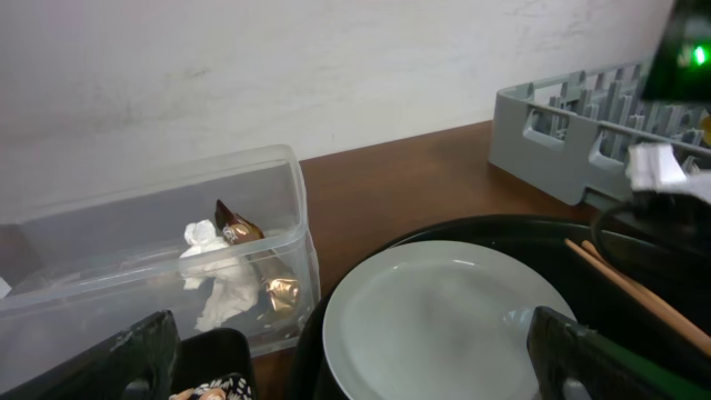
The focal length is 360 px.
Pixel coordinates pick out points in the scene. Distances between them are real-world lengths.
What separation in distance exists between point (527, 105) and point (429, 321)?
0.306 m

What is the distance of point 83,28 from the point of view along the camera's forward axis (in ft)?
1.539

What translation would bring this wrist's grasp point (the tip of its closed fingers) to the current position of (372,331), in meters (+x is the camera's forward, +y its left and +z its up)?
(0.198, -0.014, -0.073)

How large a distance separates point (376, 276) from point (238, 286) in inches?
5.11

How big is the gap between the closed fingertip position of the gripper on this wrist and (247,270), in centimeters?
17.3

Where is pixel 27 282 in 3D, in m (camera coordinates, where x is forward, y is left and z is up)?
(0.379, 0.349, -0.087)

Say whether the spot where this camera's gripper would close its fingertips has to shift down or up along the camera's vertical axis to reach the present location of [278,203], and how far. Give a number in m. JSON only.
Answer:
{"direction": "up", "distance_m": 0.030}

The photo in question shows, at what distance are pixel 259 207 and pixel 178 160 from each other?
0.248 metres

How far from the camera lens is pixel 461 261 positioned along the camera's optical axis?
13.26 inches

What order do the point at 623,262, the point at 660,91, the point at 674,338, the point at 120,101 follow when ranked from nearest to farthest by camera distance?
1. the point at 660,91
2. the point at 674,338
3. the point at 623,262
4. the point at 120,101

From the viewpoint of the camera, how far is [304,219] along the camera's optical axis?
0.878ft

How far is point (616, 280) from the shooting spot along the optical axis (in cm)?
30.8

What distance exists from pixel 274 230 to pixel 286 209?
31 millimetres

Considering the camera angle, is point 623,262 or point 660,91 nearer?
point 660,91

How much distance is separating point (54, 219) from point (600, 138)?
0.586 metres

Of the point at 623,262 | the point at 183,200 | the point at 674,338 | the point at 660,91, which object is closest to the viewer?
the point at 660,91

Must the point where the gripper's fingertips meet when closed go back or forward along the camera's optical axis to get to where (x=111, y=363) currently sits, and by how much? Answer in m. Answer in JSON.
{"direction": "back", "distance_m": 0.025}

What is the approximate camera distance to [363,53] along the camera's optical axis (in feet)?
1.889

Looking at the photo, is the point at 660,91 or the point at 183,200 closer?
the point at 660,91

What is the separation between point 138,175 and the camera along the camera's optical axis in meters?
0.574

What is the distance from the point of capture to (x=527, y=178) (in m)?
0.473

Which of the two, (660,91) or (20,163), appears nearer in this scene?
(660,91)

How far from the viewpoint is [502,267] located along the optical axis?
31.9 centimetres

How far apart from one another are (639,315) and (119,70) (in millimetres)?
656

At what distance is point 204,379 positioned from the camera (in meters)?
0.271

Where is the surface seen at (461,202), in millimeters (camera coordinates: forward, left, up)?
(456, -133, -2)

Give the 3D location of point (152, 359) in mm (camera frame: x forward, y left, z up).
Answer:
(84, 48, -37)
